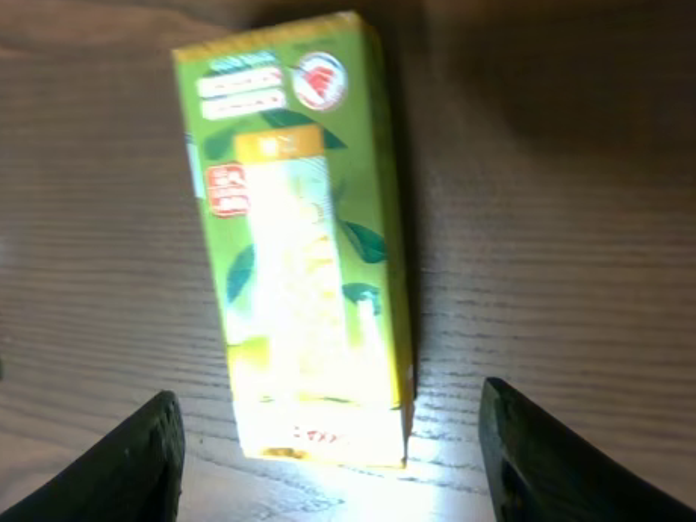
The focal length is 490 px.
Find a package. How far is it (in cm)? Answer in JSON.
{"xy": [285, 108], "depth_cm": 13.4}
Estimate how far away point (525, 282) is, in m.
0.166
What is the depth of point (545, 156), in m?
0.156
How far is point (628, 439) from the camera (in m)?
0.169
